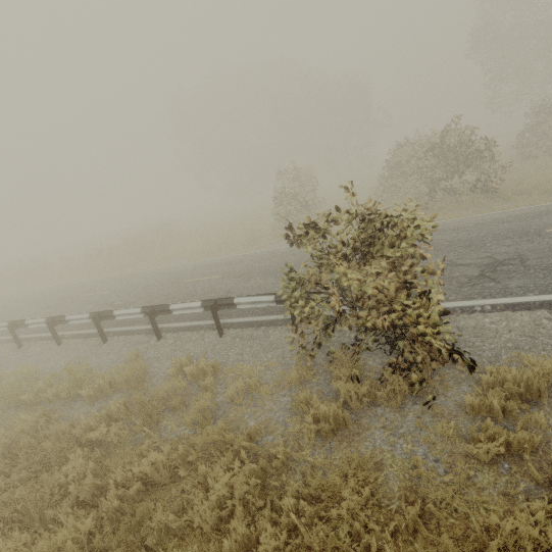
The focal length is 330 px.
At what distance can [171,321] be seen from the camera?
30.5 ft

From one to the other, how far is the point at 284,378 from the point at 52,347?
853cm

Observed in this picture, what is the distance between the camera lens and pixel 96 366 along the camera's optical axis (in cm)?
804

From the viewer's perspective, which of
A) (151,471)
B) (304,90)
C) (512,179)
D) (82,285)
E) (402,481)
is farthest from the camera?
(304,90)

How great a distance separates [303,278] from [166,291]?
27.6 ft

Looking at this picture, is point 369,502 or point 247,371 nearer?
point 369,502

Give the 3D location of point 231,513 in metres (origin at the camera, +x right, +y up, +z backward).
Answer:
(-0.52, -2.75, -3.67)

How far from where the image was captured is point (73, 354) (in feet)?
30.1

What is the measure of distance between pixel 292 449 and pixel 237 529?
3.99ft

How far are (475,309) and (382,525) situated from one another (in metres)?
4.42

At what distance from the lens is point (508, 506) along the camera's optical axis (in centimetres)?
314

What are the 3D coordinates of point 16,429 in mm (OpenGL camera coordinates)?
(-4463, -2636, -5430)

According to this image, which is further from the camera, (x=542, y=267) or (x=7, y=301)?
(x=7, y=301)

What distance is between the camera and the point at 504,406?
394 centimetres

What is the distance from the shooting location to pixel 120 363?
7.87 m

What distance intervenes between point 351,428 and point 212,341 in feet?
14.3

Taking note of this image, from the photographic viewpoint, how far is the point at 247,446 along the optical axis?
13.9 feet

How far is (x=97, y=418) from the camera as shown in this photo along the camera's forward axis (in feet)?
18.1

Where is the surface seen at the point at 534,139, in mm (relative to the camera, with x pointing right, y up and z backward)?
(16129, 8526, -21116)

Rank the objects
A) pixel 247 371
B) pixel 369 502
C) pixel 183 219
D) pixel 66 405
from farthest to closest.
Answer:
pixel 183 219, pixel 66 405, pixel 247 371, pixel 369 502

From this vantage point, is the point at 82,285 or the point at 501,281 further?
the point at 82,285
